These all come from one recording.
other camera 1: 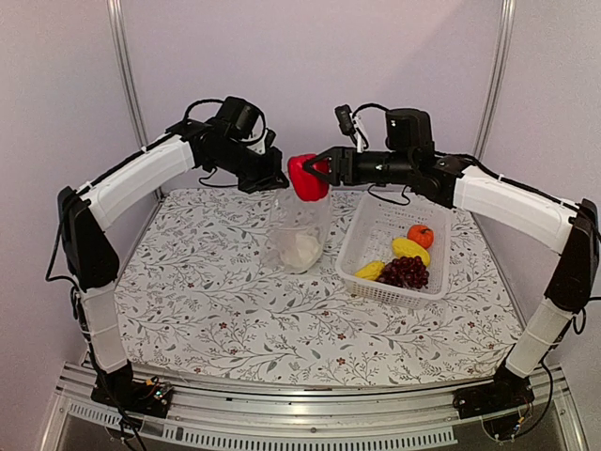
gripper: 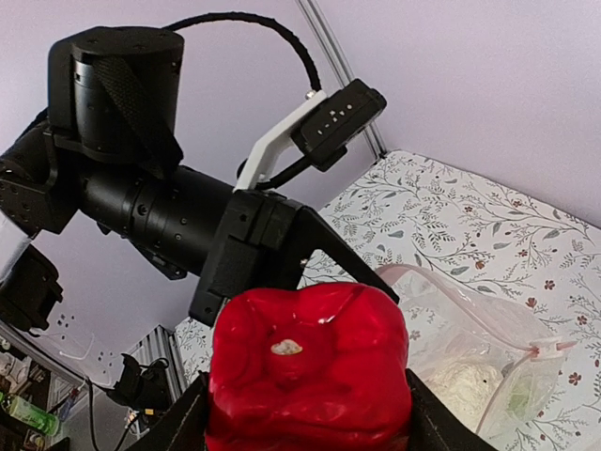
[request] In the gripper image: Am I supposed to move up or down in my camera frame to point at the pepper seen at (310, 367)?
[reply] up
